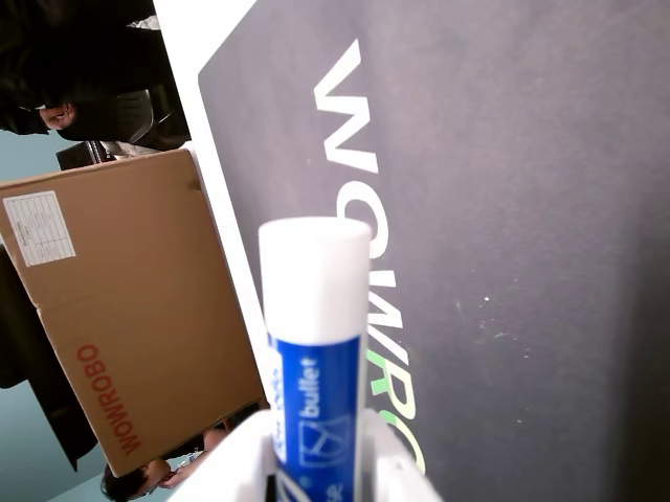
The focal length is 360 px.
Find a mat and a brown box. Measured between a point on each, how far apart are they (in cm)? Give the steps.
Mat: at (522, 208), depth ≈ 10.6 cm
Brown box: at (115, 315), depth ≈ 45.8 cm
Difference in the image plane ≈ 34.0 cm
Depth difference = 45.8 - 10.6 = 35.2 cm
Total distance = sqrt(difference in the image plane^2 + depth difference^2) = sqrt(34.0^2 + 35.2^2) = 48.9 cm
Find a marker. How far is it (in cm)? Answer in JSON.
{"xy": [314, 357], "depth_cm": 7.2}
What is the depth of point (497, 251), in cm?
11.8
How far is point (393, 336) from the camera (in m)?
0.18
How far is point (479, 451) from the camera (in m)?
0.15
